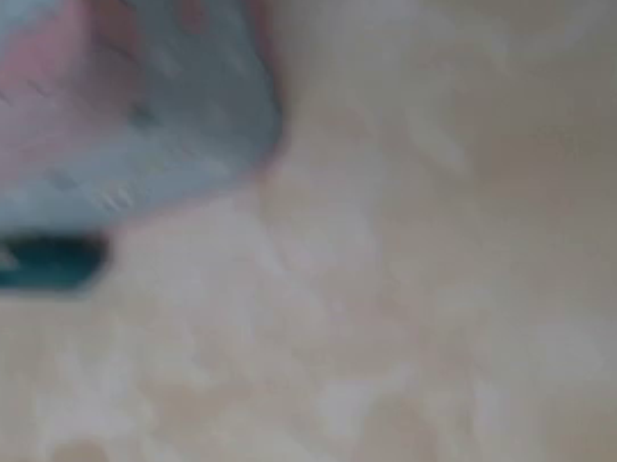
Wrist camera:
how far away is point (103, 394) from the camera in this shot
Roughly is fine.
0.25m.
how far away is point (17, 392) from the camera in this shot
Roughly is fine.
0.27m.
how far away is point (294, 128) from the camera in this shot
Roughly is fine.
0.23m.
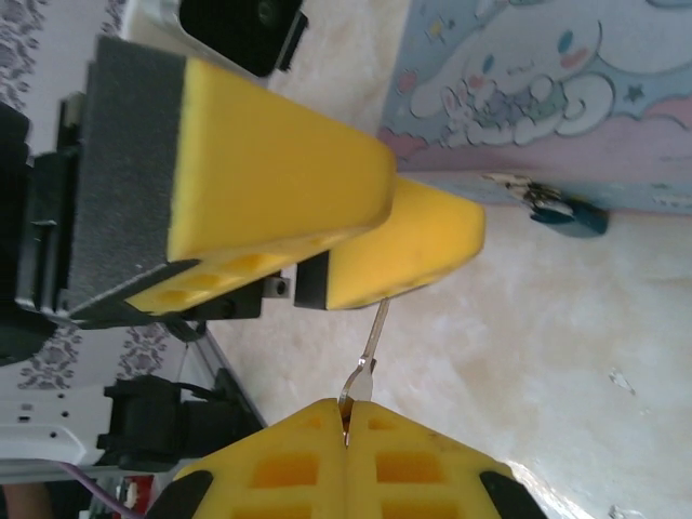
how far away is point (583, 234) from the camera in this shot
Roughly is fine.
0.20m.
how far away is point (283, 152) from the camera in this shot
Roughly is fine.
0.07m.
how far away is point (617, 303) from the camera in this shot
Roughly is fine.
0.19m.
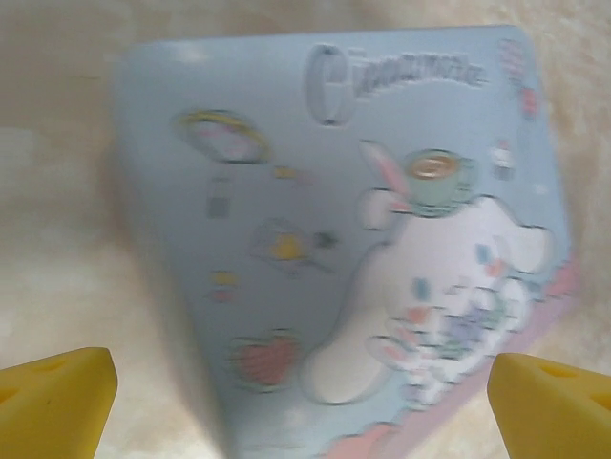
how far away is point (600, 283) from the camera in this shot
Roughly is fine.
0.34m.
how far away is point (319, 357) from the camera in this shot
Roughly is fine.
0.10m.
how far away is point (313, 95) from the camera in this shot
Roughly is fine.
0.10m.
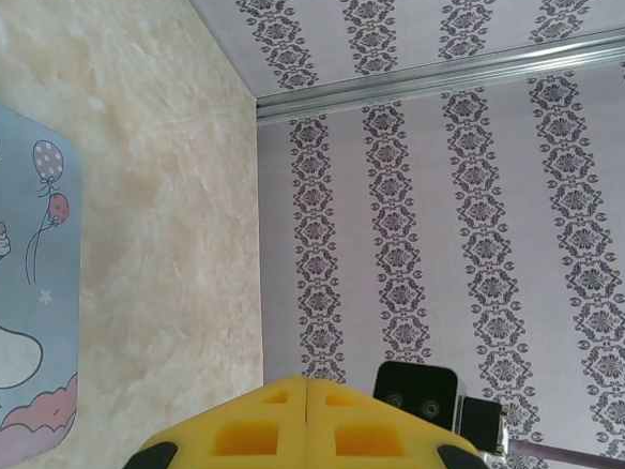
how far away is point (352, 147) from the camera in this shot
Roughly is fine.
0.74m.
how far away is point (410, 49) from the camera in this shot
Roughly is fine.
0.67m.
how far away is point (460, 174) from the camera in this shot
Roughly is fine.
0.68m.
